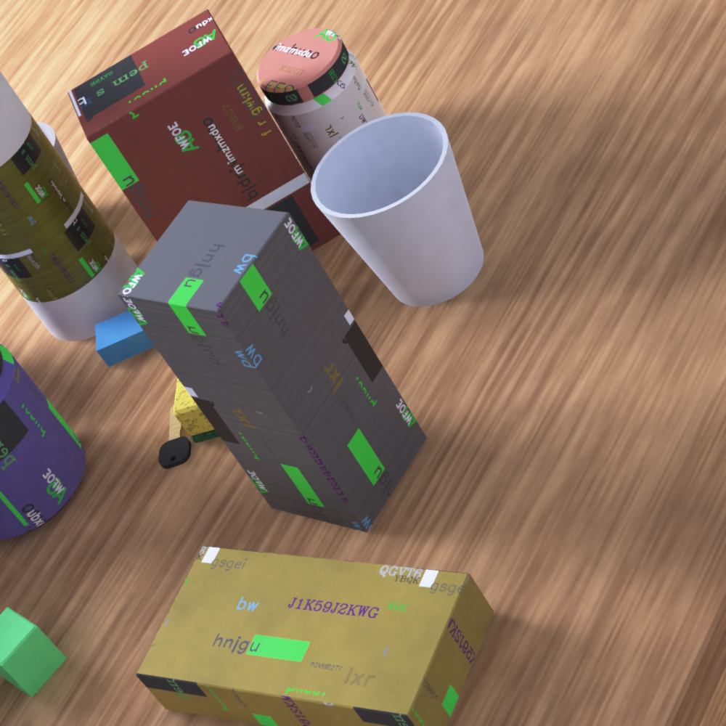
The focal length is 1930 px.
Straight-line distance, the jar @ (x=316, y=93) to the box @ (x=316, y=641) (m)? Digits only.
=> 0.40
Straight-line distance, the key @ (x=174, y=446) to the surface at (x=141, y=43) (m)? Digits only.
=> 0.47
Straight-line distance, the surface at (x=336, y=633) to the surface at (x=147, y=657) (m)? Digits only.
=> 0.11
